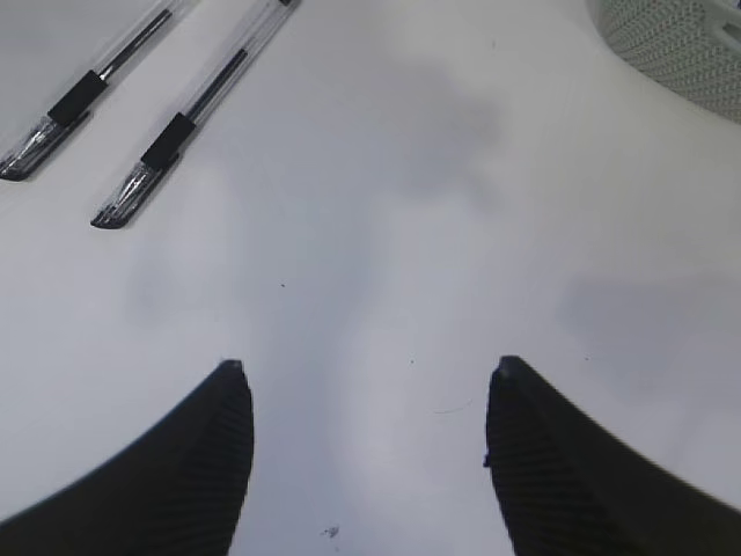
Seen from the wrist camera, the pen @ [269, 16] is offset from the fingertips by 4.4 cm to the left.
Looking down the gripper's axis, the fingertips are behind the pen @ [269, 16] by 20.9 cm.
